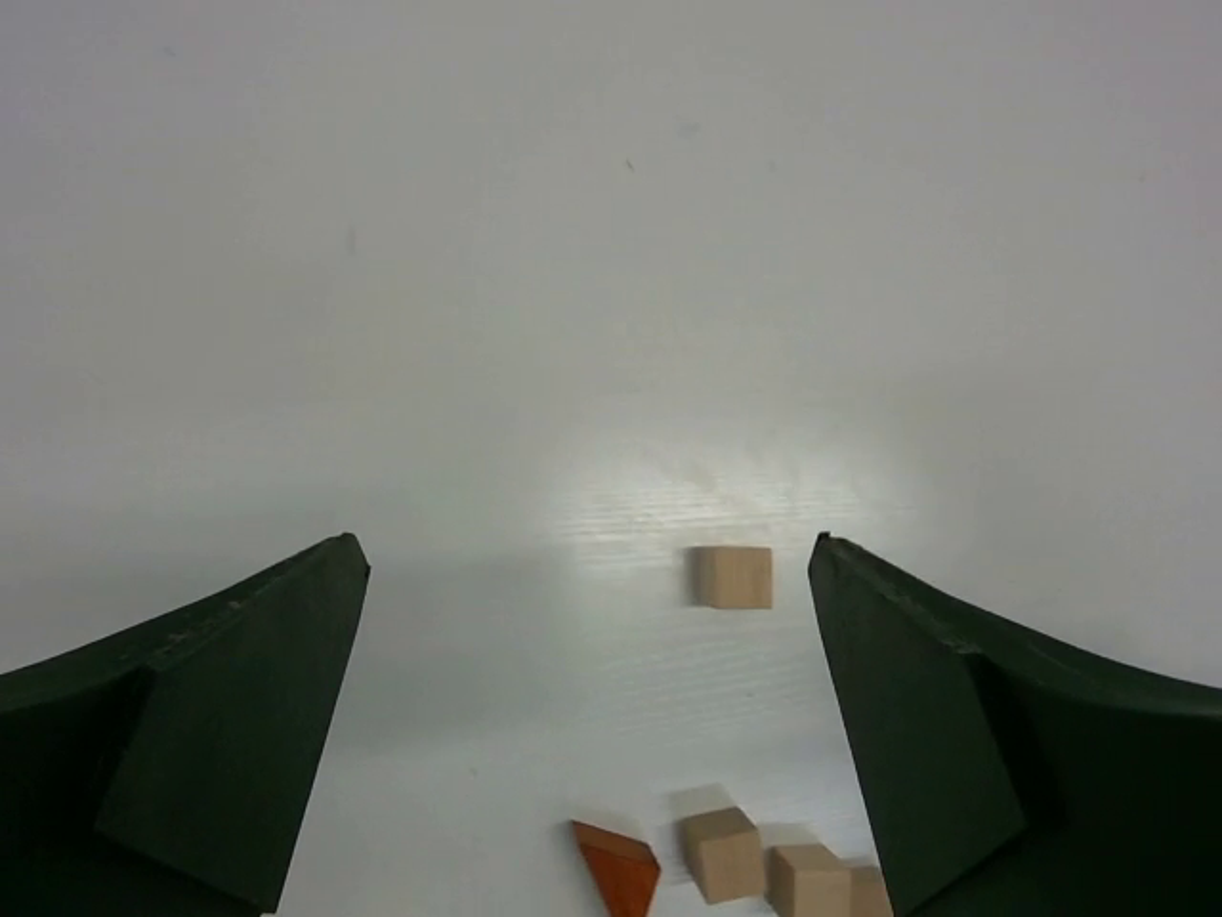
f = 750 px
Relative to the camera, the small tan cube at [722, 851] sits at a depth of 34.8 cm.
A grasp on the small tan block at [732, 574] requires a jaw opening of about 3.6 cm.
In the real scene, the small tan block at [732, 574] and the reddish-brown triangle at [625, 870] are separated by 14.4 cm, point to point.
